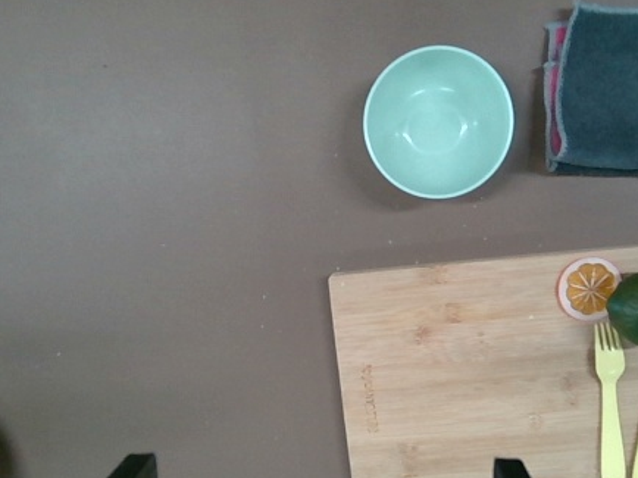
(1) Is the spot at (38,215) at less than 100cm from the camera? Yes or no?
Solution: yes
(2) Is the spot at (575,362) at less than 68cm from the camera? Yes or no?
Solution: yes
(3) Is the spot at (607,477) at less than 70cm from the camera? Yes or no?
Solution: yes
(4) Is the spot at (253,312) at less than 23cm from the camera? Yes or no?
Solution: no
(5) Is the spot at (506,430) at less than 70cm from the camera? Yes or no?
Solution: yes
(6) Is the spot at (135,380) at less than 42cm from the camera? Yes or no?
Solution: no
